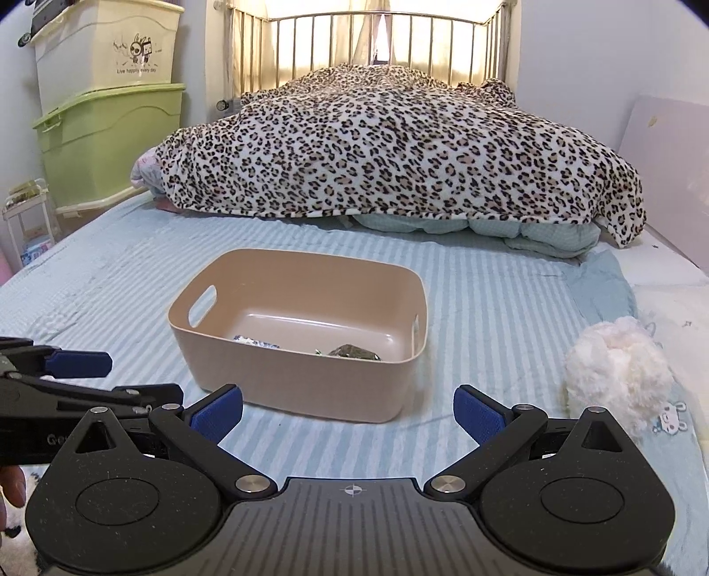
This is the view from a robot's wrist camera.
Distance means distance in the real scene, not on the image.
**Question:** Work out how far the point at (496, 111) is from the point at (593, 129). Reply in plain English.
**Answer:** The real-world distance between the point at (496, 111) and the point at (593, 129) is approximately 79.2 centimeters.

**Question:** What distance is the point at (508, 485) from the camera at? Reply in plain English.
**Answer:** The depth of the point at (508, 485) is 5.4 centimeters.

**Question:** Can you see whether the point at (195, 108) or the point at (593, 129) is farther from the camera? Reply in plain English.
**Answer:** Of the point at (195, 108) and the point at (593, 129), the one farther from the camera is the point at (195, 108).

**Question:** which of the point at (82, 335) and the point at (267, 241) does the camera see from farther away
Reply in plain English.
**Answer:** Seen from the camera, of the point at (82, 335) and the point at (267, 241) the further one is the point at (267, 241).

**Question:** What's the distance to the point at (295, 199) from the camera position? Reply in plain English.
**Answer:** In camera coordinates, the point at (295, 199) has a depth of 80.0 centimeters.

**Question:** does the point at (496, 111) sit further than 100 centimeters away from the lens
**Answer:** No.

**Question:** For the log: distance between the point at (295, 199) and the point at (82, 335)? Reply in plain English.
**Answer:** The point at (82, 335) lies at a distance from the point at (295, 199) of about 58.7 centimeters.

